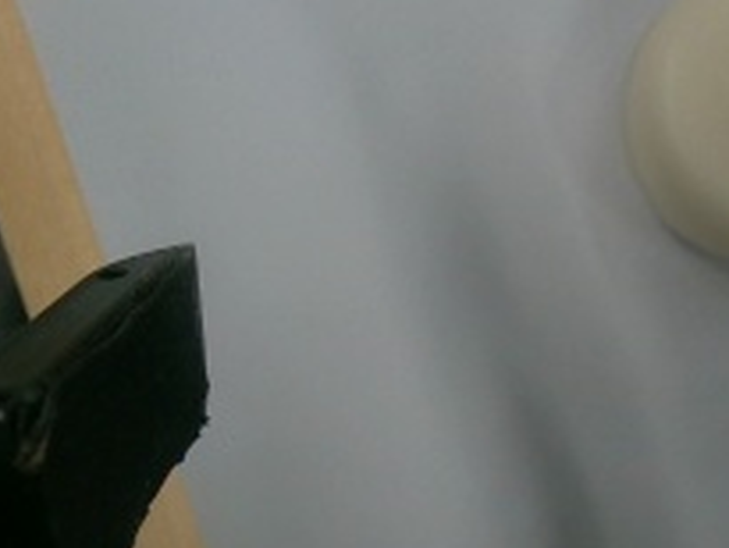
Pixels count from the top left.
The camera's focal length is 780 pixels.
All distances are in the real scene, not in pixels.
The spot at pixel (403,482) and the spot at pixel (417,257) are 2.2 in apart.
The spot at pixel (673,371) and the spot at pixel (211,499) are 4.6 in apart.
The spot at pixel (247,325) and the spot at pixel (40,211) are 2.4 in apart.
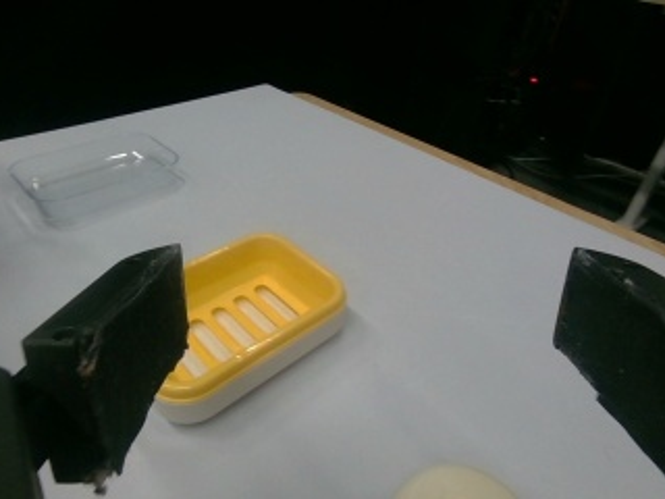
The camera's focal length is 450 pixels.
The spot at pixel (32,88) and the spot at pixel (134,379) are 32.5 in apart.
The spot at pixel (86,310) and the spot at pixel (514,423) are 10.2 in apart.
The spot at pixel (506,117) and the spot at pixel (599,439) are 74.5 in apart.
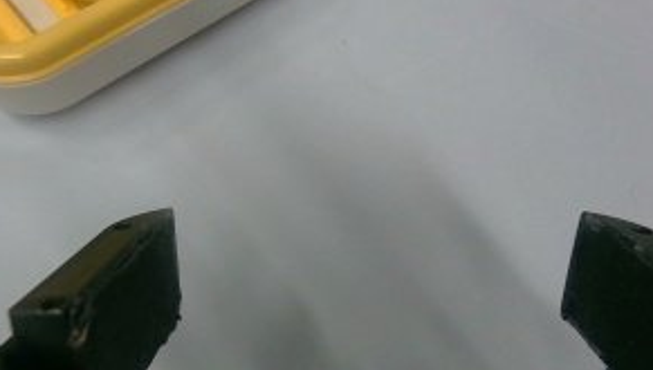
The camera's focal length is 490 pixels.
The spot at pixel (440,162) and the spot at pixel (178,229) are 4.0 in apart.
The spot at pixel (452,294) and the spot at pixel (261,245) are 2.8 in apart.
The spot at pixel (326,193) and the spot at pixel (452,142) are 2.2 in apart.
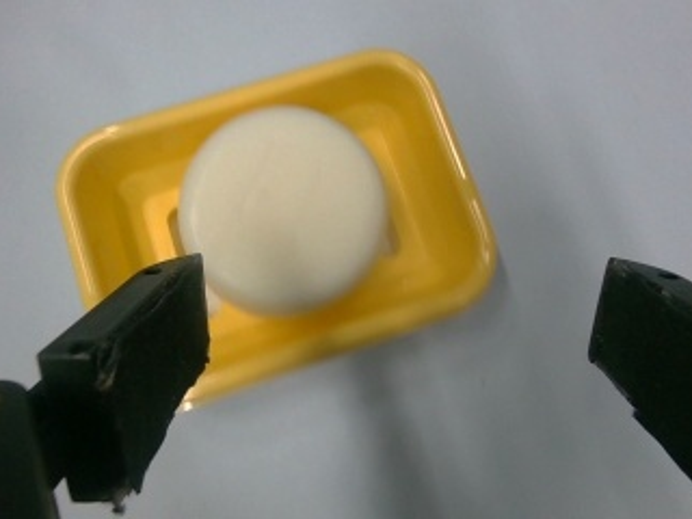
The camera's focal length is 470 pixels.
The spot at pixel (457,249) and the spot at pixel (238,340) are 3.2 in apart.
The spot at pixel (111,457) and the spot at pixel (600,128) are 8.3 in apart.
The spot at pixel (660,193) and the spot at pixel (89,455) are 8.7 in apart.
